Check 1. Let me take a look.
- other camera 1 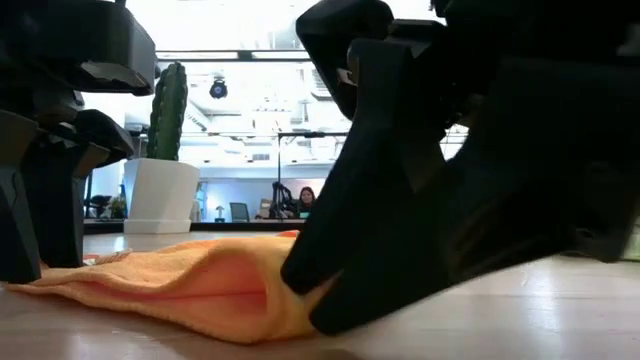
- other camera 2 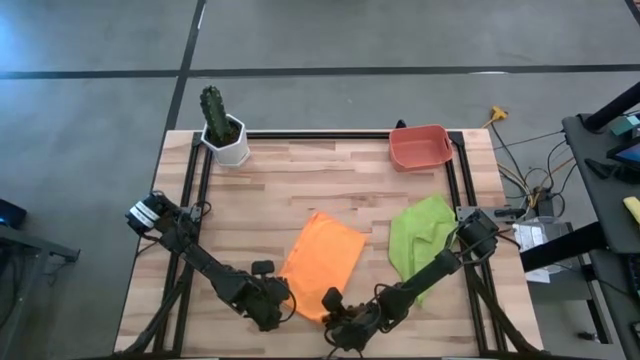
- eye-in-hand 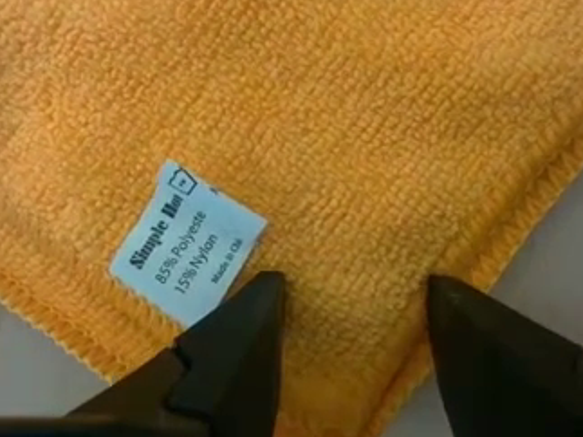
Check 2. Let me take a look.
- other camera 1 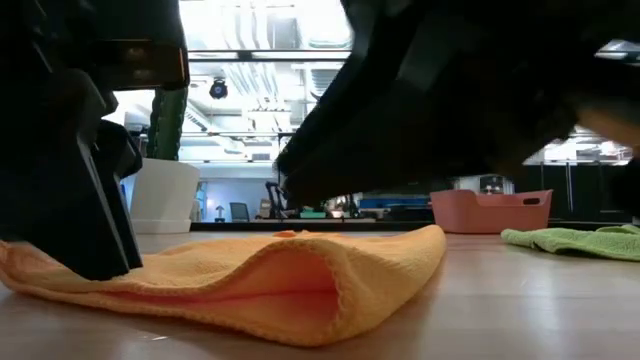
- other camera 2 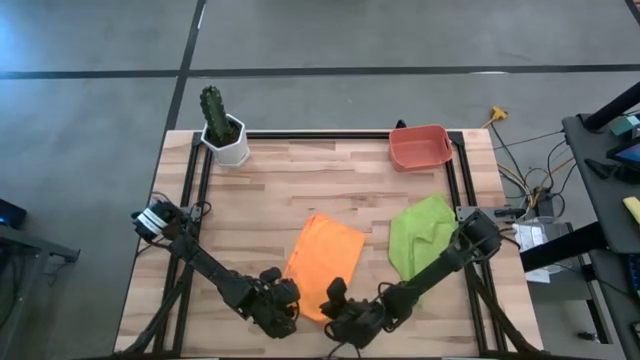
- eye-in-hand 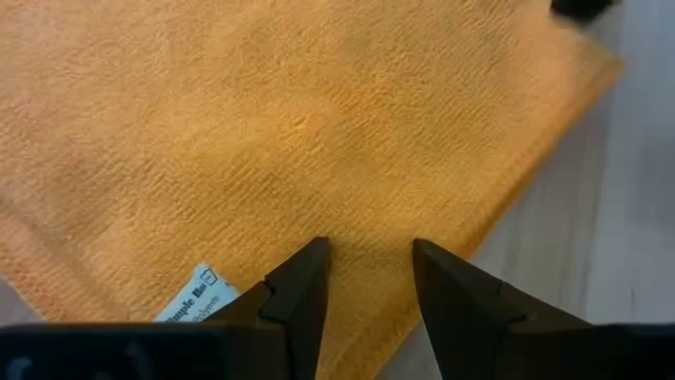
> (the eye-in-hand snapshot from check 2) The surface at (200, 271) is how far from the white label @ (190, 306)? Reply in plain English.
Between the white label @ (190, 306) and the surface at (200, 271), the distance is 1.1 centimetres.
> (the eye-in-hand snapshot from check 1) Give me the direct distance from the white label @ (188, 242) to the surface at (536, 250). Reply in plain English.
Measured in 3D, the distance from the white label @ (188, 242) to the surface at (536, 250) is 6.5 centimetres.
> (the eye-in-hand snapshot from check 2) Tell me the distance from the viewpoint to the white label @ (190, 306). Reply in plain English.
From where the picture was taken, the white label @ (190, 306) is about 10.3 centimetres away.
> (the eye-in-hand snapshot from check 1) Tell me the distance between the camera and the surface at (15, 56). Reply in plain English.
Looking through the camera, the surface at (15, 56) is about 10.9 centimetres away.
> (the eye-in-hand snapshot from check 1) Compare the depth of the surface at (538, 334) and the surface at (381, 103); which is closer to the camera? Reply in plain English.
Depth-wise, of the surface at (538, 334) and the surface at (381, 103), the nearer is the surface at (538, 334).
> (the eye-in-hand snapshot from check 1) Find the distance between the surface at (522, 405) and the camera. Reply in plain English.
The distance from the camera to the surface at (522, 405) comes out to 7.0 centimetres.
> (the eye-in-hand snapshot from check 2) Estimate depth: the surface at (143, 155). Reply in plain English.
The depth of the surface at (143, 155) is 11.0 centimetres.
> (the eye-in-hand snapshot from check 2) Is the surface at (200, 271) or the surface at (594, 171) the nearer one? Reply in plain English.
Looking at the surface at (200, 271) and the surface at (594, 171), what sits nearer the lens is the surface at (200, 271).
